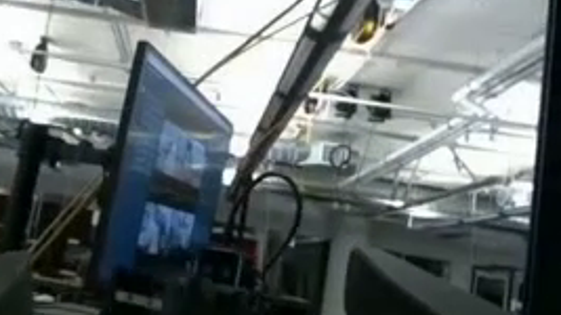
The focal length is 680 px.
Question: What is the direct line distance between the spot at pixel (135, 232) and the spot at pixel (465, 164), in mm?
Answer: Around 4480mm, point to point.

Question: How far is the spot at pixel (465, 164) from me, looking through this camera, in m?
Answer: It's roughly 5.439m from the lens.

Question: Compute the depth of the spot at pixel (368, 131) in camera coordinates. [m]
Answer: Approximately 5.513m.

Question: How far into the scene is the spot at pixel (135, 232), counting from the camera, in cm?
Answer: Roughly 125.4cm from the viewpoint.

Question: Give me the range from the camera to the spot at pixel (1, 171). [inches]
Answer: Its depth is about 200.5in.

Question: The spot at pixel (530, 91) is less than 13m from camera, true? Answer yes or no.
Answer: Yes

